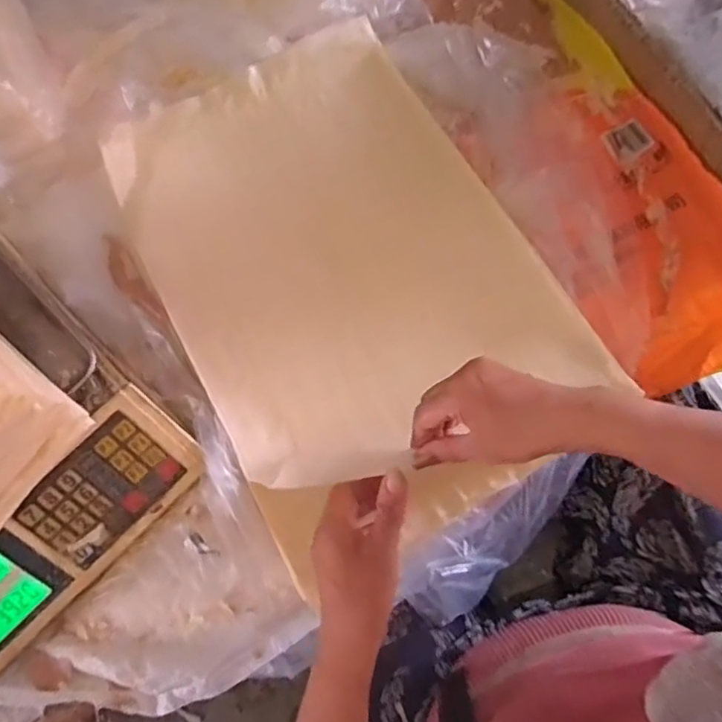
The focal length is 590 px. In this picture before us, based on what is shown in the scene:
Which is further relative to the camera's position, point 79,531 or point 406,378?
point 406,378

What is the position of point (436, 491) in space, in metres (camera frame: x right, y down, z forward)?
(0.064, 0.110, 0.509)

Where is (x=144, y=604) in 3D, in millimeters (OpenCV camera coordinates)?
(-174, 194, 484)

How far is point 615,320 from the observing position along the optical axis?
0.546 meters

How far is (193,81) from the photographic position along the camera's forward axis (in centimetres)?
64.0

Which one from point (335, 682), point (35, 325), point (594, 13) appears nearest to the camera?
point (335, 682)

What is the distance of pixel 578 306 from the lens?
54.7 centimetres

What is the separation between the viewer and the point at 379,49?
63.9 centimetres

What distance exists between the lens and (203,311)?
0.542 metres

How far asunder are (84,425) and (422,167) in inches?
15.63

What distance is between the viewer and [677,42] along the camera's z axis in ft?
1.756

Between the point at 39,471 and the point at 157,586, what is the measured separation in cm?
13.6

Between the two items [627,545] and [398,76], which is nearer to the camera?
[627,545]

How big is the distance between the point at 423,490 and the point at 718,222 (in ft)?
1.285

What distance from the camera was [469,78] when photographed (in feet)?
1.996

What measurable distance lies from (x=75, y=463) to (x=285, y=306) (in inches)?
8.59

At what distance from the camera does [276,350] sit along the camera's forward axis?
1.764ft

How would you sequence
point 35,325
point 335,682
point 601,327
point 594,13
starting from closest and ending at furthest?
point 335,682
point 35,325
point 601,327
point 594,13

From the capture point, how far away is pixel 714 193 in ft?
1.889

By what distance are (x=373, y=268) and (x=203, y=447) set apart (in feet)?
0.759

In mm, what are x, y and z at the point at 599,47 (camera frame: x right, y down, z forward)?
(265, -350, 646)

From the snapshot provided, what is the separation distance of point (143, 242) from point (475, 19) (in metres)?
0.456

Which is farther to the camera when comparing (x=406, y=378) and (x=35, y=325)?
(x=406, y=378)
